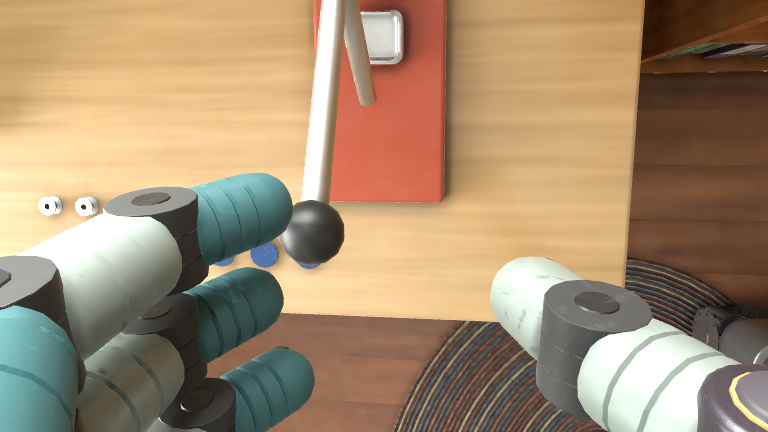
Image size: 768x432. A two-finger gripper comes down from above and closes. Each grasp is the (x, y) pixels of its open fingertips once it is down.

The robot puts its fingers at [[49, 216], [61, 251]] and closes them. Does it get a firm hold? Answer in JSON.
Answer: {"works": false, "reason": "finger_hits_object"}

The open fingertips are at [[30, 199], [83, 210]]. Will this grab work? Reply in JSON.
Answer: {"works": false, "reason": "blocked"}

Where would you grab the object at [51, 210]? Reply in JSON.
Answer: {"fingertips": [[48, 187], [58, 222]]}

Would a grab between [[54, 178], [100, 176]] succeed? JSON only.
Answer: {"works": false, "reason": "misses"}

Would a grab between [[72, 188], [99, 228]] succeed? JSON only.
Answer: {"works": true}

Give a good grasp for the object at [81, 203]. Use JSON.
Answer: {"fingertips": [[84, 188], [94, 223]]}

